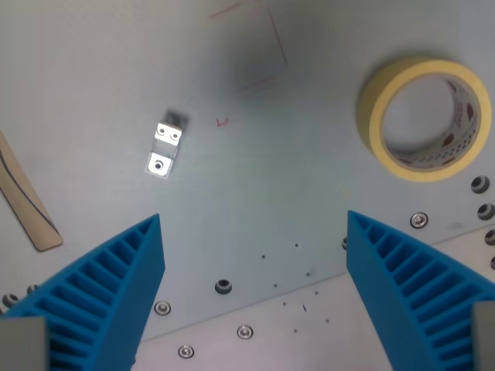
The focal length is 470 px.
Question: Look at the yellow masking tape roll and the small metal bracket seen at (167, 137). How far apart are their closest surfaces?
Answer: ~0.15 m

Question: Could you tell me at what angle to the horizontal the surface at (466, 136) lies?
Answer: ~90°

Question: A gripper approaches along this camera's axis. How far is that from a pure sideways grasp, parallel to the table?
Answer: ~71°

